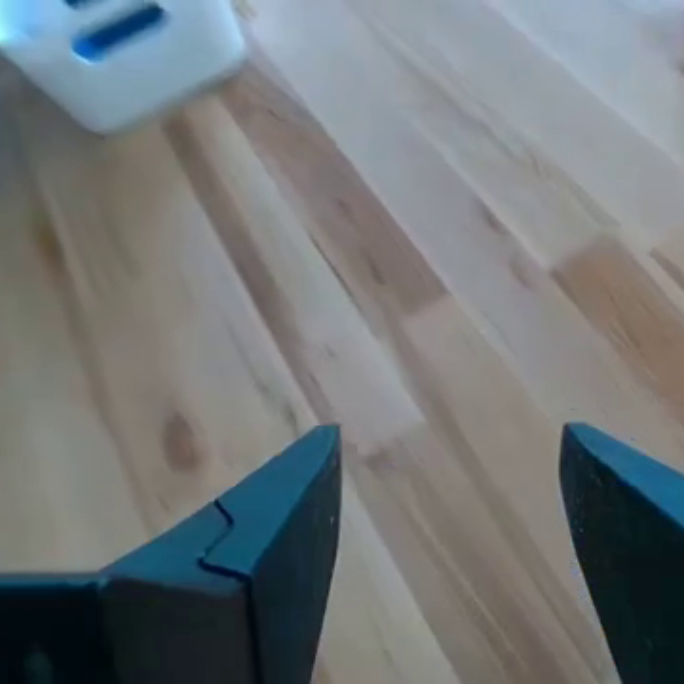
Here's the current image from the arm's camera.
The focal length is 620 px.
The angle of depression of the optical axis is 59°.
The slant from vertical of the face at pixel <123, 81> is 4°.
